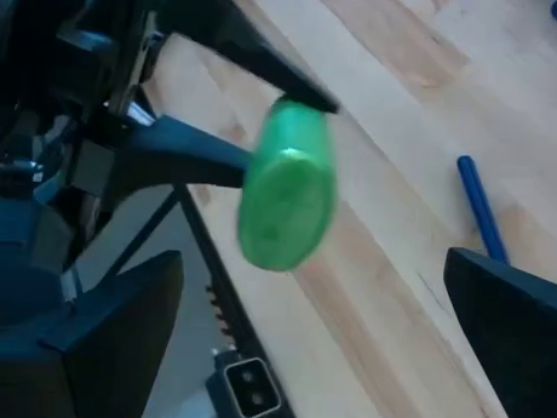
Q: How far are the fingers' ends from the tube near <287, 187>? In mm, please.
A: Distance from the fingertips to the tube near <287, 187>: 26 millimeters.
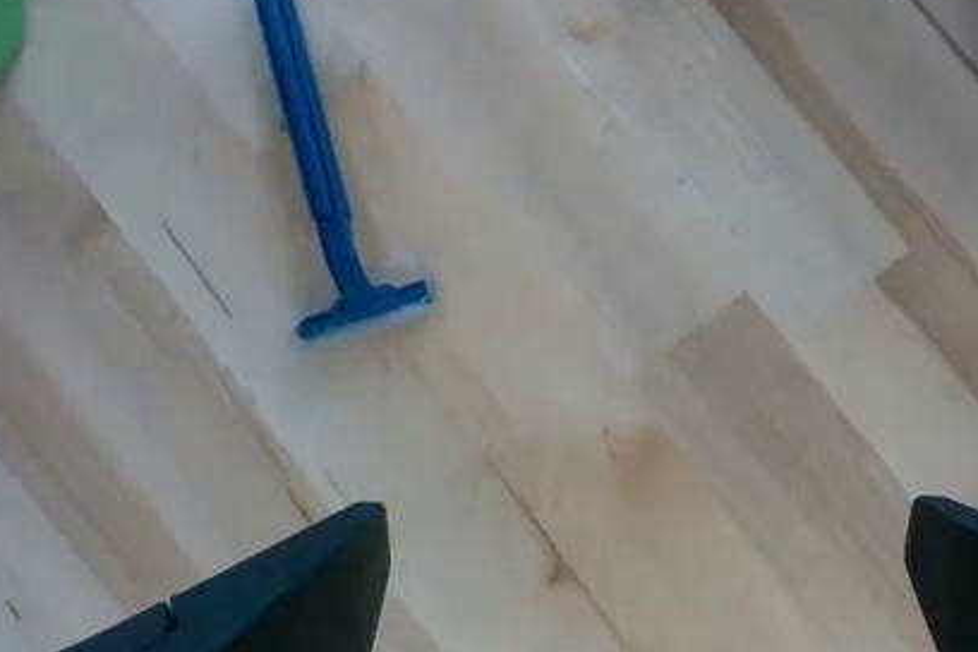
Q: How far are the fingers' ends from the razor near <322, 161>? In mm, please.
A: Distance from the fingertips to the razor near <322, 161>: 165 millimeters.
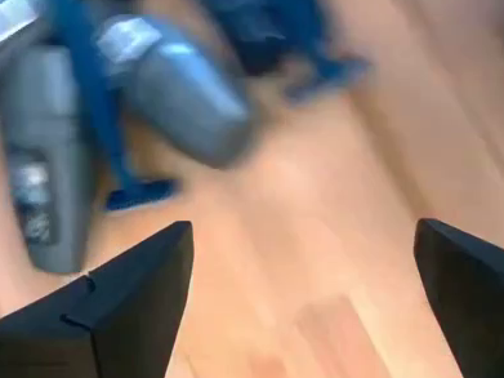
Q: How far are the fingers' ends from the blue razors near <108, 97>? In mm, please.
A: Distance from the fingertips to the blue razors near <108, 97>: 137 millimeters.
